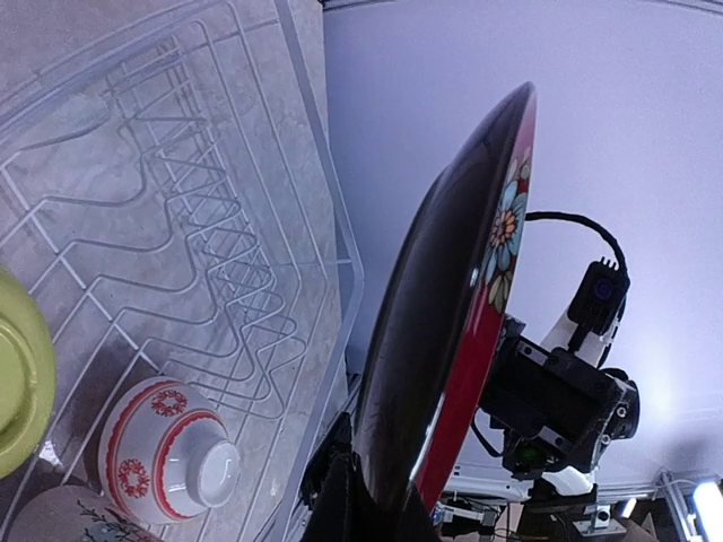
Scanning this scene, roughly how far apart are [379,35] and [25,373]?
2.303 feet

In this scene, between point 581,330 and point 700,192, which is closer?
point 581,330

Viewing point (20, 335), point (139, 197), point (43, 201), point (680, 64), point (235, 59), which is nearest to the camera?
point (20, 335)

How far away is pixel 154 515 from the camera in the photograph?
198mm

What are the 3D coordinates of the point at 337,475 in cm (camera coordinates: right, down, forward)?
(-0.6, 4.5, 8.0)

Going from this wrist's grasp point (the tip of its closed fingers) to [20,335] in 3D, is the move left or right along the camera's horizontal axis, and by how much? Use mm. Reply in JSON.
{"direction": "left", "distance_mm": 137}

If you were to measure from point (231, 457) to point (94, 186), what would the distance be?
20.5cm

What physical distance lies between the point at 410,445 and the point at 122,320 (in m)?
0.259

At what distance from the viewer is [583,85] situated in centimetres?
54.2

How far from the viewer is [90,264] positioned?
224mm

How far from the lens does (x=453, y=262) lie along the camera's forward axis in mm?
71

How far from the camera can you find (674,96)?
0.489 m

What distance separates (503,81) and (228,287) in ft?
1.750

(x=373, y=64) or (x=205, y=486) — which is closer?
(x=205, y=486)

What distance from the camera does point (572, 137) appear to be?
1.879 ft

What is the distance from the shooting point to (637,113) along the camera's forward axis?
522mm

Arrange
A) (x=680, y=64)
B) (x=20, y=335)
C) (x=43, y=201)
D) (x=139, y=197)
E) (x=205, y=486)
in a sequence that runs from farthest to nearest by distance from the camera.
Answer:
(x=680, y=64), (x=139, y=197), (x=205, y=486), (x=43, y=201), (x=20, y=335)

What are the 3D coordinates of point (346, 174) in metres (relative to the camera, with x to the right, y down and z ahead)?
(-0.030, -0.176, 0.708)

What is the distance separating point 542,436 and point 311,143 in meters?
0.476

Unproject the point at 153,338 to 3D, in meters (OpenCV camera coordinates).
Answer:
(-0.164, 0.052, 0.281)

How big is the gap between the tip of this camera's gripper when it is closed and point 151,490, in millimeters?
183

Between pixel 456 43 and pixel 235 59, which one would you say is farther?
pixel 456 43

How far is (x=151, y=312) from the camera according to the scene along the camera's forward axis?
281mm

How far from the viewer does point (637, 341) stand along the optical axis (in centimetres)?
62.0

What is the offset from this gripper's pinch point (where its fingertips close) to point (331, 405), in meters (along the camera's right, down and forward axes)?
(-0.054, 0.177, 0.559)

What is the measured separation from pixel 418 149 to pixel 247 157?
347 mm

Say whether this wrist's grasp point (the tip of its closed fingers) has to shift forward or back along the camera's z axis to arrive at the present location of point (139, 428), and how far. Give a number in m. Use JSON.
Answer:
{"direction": "forward", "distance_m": 0.111}
